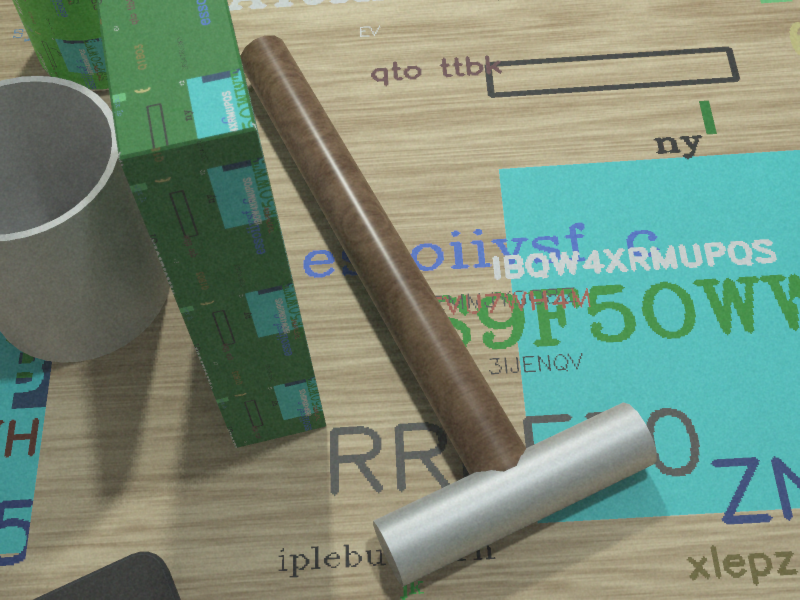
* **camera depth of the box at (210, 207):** 34.5 cm
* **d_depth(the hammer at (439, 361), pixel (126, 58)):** 12.9 cm
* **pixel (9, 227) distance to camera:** 52.6 cm
